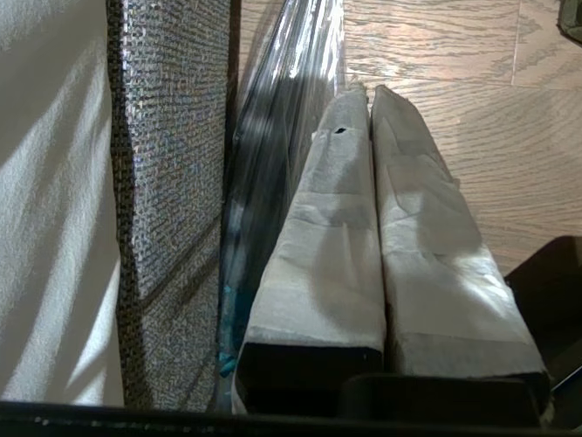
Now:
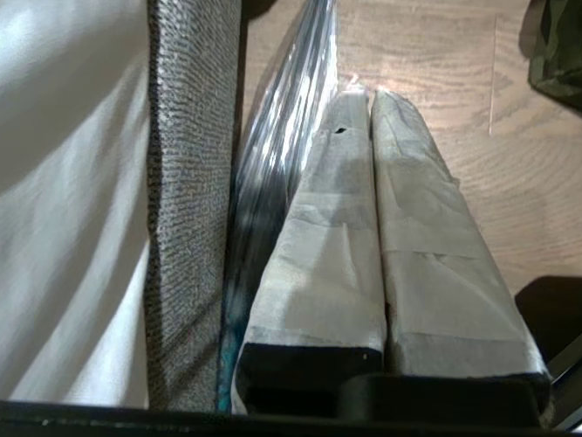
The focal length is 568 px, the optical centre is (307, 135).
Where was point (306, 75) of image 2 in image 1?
[309, 23]
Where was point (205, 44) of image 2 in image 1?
[185, 6]
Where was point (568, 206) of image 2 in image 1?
out of view
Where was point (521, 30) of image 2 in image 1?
out of view
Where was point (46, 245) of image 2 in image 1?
out of view
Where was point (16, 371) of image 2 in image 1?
out of view
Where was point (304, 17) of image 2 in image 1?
out of view
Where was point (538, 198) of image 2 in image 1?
[561, 155]
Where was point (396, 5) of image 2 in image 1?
out of view
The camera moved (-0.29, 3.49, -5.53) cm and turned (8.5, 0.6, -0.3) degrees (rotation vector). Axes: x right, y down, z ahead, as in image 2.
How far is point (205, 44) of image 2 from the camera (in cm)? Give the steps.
In image 1: (185, 6)
Lens distortion: small
Without the rotation = (185, 6) rotated by (-8.5, -0.6, 0.3) degrees = (182, 92)
Disparity in y = 92 - 44 = 48 px
Pixels from centre = 92 - 135 = -43 px
Depth = (focal length * move down - pixels from centre * move ahead) / disparity = (568 * 3.49 - (-43) * (-5.53)) / 48 = (1982.32 - 237.79) / 48 = 1744.53 / 48 = 36.3 cm
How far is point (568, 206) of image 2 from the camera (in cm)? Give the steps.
In image 1: out of view, so can't triangulate
Depth ~ 60.2 cm
